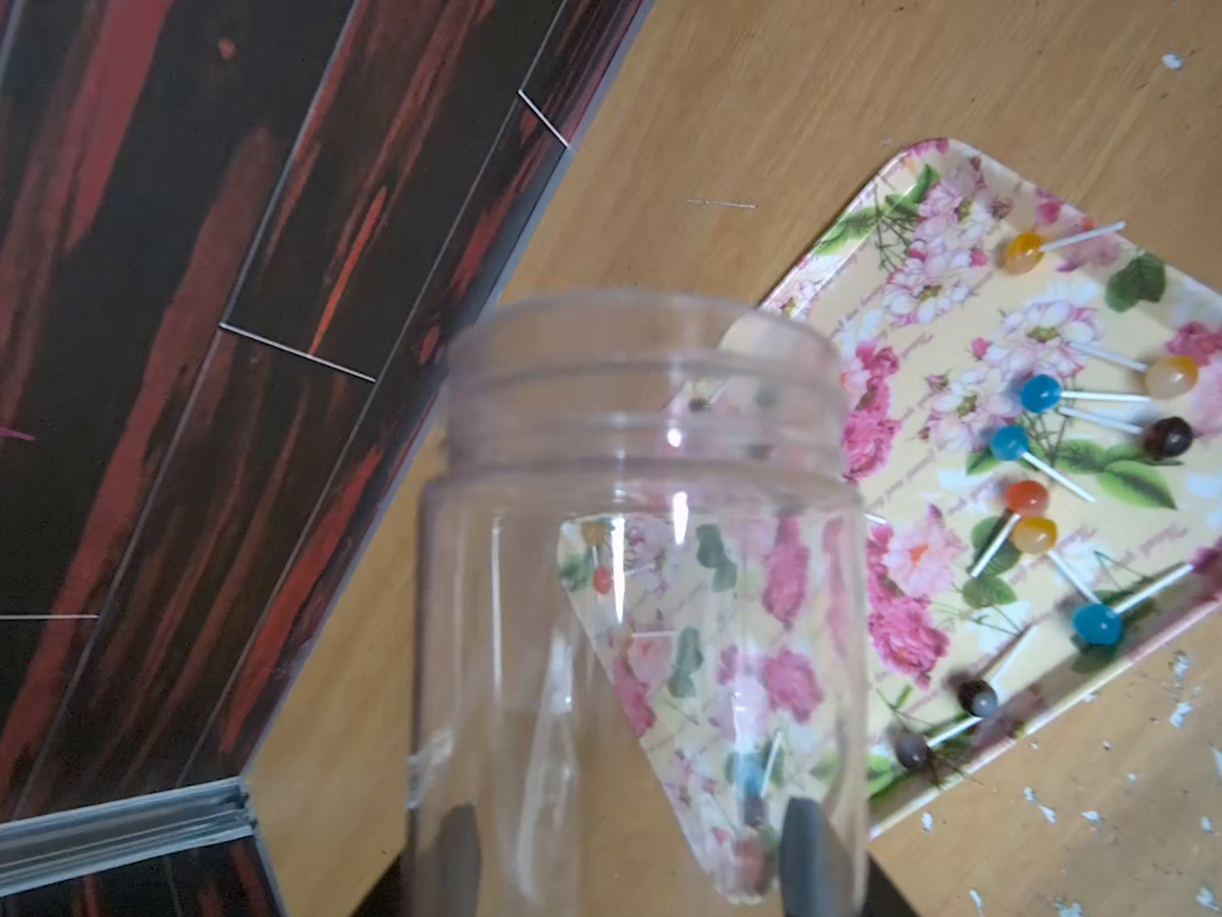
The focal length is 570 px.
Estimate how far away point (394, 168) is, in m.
0.36
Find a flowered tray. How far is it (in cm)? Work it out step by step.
Position in the image: (944, 327)
Edges: (797, 265), (1086, 694)
Apparent span = sqrt((1086 - 797)^2 + (694 - 265)^2) = 517 px
Physical span ≈ 21.7 cm
Depth = focal length * physical span / apparent span = 570 * 21.7 / 517 = 23.9 cm
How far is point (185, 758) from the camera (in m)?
0.50
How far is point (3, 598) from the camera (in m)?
0.35
